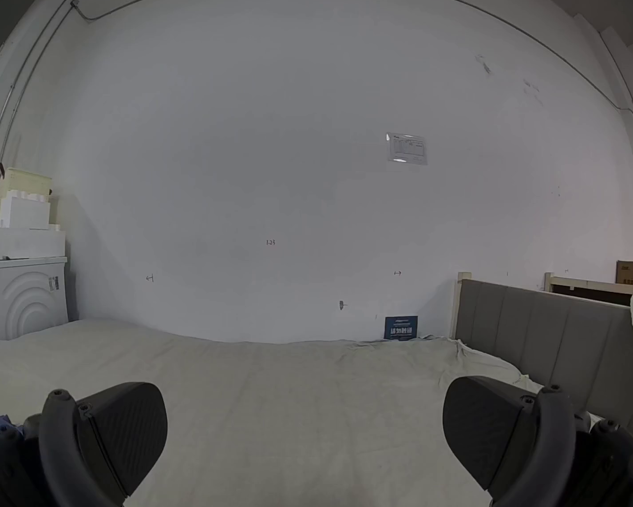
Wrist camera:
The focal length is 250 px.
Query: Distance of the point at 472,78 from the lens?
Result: Somewhere near 1.202 meters.
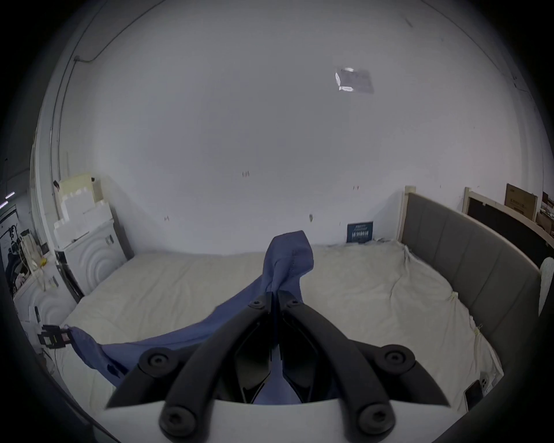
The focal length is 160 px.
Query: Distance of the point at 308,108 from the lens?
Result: Somewhere near 0.720 meters.
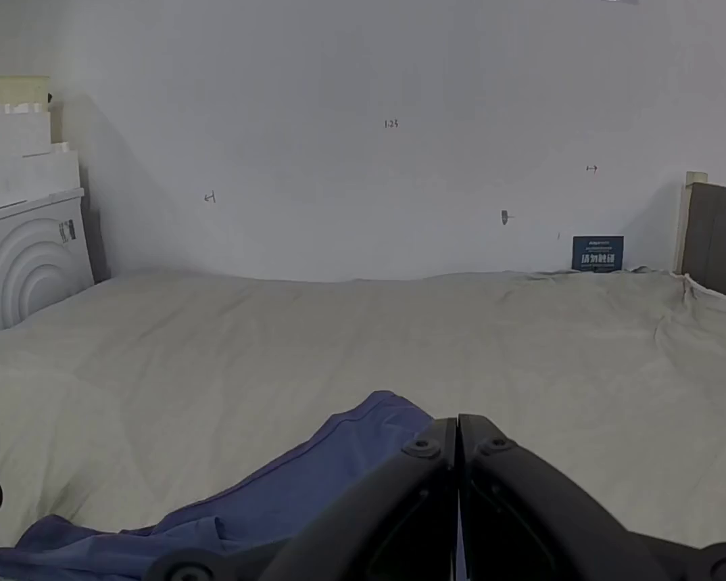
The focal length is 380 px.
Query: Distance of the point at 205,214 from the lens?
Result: Somewhere near 1.301 meters.
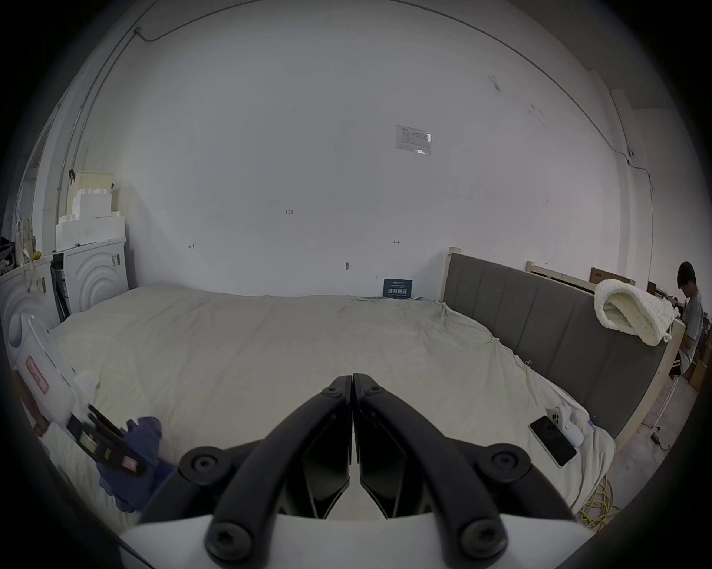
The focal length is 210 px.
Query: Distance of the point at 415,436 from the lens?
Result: Somewhere near 0.055 meters.
